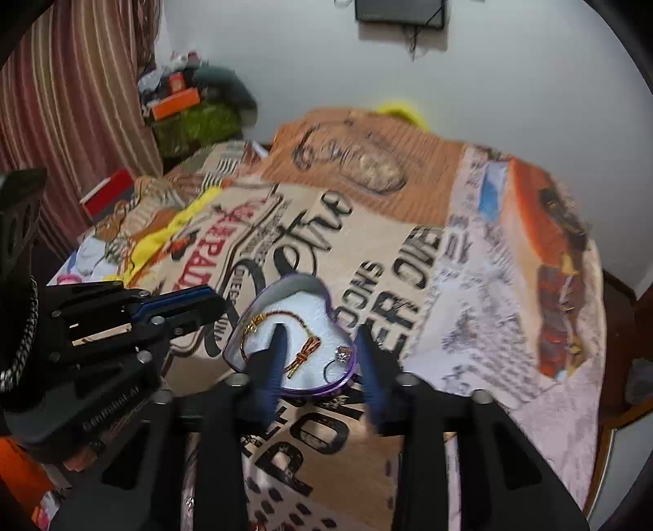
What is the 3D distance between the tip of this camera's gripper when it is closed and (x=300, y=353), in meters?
0.059

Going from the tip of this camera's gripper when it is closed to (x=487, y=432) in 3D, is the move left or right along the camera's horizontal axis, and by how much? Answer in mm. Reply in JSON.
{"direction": "right", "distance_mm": 47}

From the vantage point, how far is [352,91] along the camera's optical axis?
1035 millimetres

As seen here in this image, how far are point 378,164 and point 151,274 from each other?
0.422m

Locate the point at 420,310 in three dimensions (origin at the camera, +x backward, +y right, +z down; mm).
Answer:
(-220, 95, 37)

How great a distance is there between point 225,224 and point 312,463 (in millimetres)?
282

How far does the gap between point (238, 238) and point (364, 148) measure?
322 millimetres

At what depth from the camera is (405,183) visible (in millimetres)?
428

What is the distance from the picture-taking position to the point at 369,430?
0.458ft

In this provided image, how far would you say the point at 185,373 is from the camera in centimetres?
19.4

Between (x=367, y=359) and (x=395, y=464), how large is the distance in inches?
3.85

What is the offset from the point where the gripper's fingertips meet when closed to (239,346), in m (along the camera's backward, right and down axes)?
(-0.062, -0.065, 0.025)

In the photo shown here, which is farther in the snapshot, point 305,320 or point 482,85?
point 482,85

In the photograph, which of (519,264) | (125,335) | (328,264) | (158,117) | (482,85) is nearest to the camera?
(125,335)

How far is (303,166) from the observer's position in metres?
0.434

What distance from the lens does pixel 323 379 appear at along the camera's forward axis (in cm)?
16.4

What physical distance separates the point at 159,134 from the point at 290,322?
1.676 metres

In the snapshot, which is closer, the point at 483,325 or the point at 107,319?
the point at 107,319

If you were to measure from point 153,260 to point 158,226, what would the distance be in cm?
40.4

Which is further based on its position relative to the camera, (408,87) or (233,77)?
(233,77)

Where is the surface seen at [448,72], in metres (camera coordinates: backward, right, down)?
(-0.745, 0.575, -0.871)

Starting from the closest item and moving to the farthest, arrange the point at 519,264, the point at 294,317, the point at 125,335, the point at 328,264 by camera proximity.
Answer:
the point at 125,335
the point at 294,317
the point at 328,264
the point at 519,264

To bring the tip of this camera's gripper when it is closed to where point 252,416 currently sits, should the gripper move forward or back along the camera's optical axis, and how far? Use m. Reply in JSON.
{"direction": "back", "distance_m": 0.061}

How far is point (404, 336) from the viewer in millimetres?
206

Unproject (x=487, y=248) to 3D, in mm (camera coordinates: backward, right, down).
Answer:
(-279, 223, -29)

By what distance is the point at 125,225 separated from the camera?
637mm

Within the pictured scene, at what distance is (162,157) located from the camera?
1.377 meters
